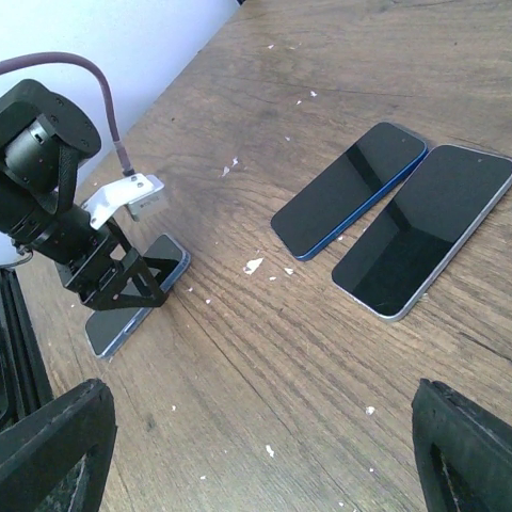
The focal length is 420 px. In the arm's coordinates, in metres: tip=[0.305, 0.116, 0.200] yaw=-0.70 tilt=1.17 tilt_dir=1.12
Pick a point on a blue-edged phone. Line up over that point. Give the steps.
Blue-edged phone: pixel (383, 157)
Going straight down, the gripper lands at: (440, 508)
Gap right in the picture ≈ 0.021 m, ignoring height (the point only appears left of the landing spot because of the viewpoint)
Gap up in the picture ≈ 0.265 m
Picture right, in the arm's axes = (cos(yaw), sin(yaw)) = (cos(-0.70), sin(-0.70)) = (0.765, -0.644)
Picture up, in the arm's axes = (-sin(yaw), cos(yaw)) = (0.644, 0.765)
Move = gap right · picture right + gap up · picture up = 0.021 · (0.765, -0.644) + 0.265 · (0.644, 0.765) = (0.187, 0.189) m
New position = tip + move = (0.305, 0.116) + (0.187, 0.189) = (0.492, 0.305) m
Length of the move = √(0.187² + 0.189²) = 0.266 m
Lined up already (within 0.02 m)? 0.266 ≥ 0.02, so no
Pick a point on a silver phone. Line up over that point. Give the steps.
Silver phone: pixel (437, 208)
Going straight down, the gripper lands at: (440, 508)
Gap right in the picture ≈ 0.049 m
Gap up in the picture ≈ 0.189 m
Picture right, in the arm's axes = (cos(yaw), sin(yaw)) = (cos(-0.70), sin(-0.70)) = (0.765, -0.644)
Picture up, in the arm's axes = (-sin(yaw), cos(yaw)) = (0.644, 0.765)
Move = gap right · picture right + gap up · picture up = 0.049 · (0.765, -0.644) + 0.189 · (0.644, 0.765) = (0.159, 0.113) m
New position = tip + move = (0.305, 0.116) + (0.159, 0.113) = (0.464, 0.229) m
Length of the move = √(0.159² + 0.113²) = 0.195 m
Lined up already (within 0.02 m)? 0.195 ≥ 0.02, so no
